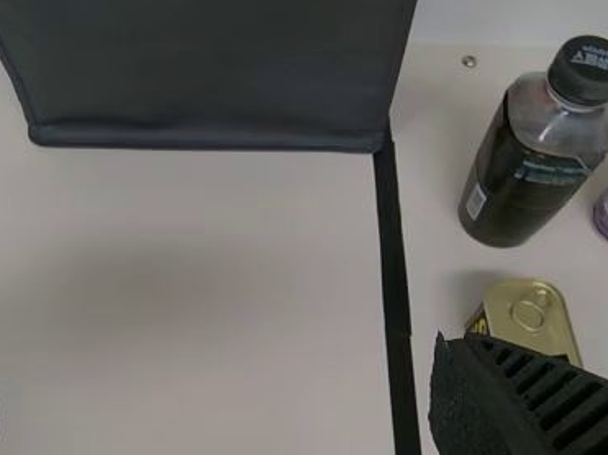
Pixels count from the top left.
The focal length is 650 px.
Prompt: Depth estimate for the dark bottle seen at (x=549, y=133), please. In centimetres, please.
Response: 39.5

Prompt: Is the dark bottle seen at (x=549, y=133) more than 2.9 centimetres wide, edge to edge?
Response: yes

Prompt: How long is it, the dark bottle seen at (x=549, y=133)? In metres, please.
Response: 0.159

